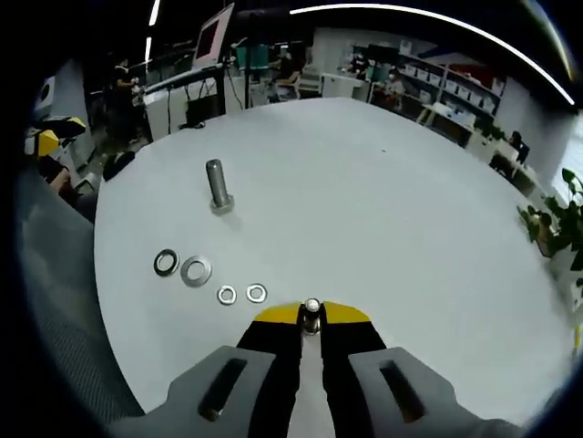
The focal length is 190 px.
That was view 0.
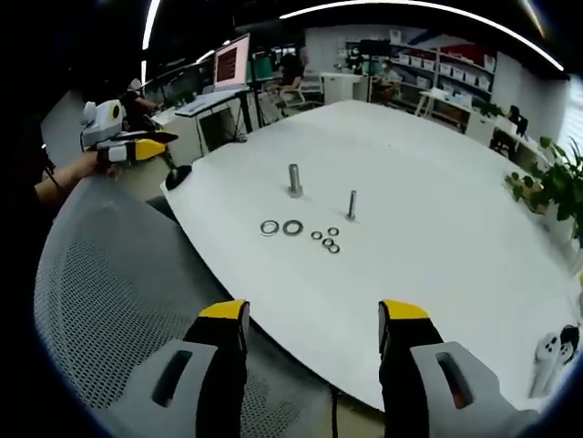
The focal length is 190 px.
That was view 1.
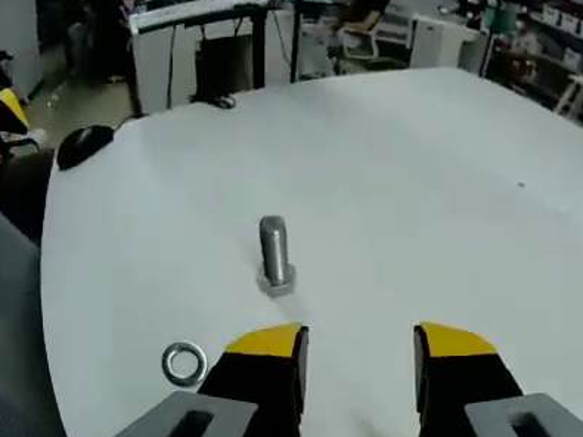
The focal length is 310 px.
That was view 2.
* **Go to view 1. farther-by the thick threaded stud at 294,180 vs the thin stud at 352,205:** 2.0 inches
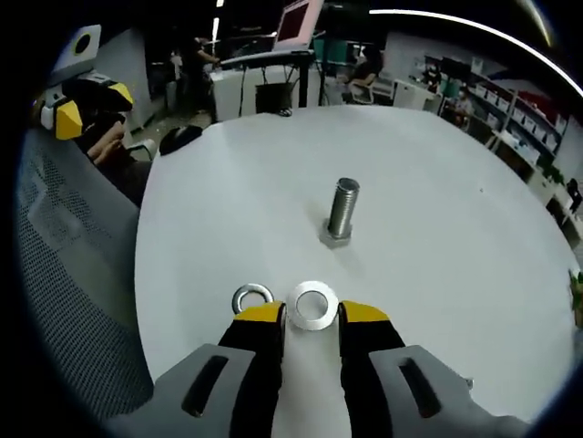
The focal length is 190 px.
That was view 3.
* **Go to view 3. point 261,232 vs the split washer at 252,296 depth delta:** 1.9 inches
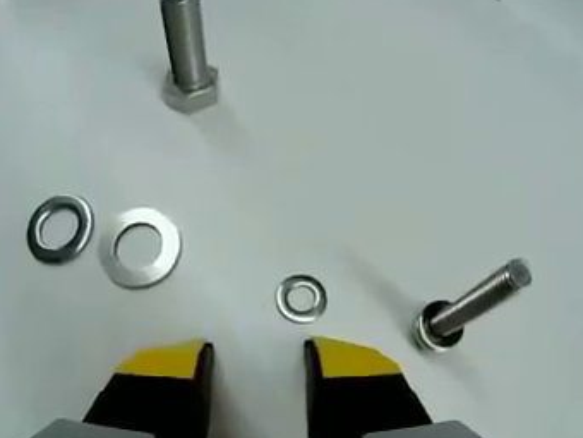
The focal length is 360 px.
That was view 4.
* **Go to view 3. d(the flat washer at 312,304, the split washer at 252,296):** 2.0 inches
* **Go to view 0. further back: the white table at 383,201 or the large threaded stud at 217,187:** The white table
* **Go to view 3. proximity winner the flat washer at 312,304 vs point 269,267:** The flat washer at 312,304
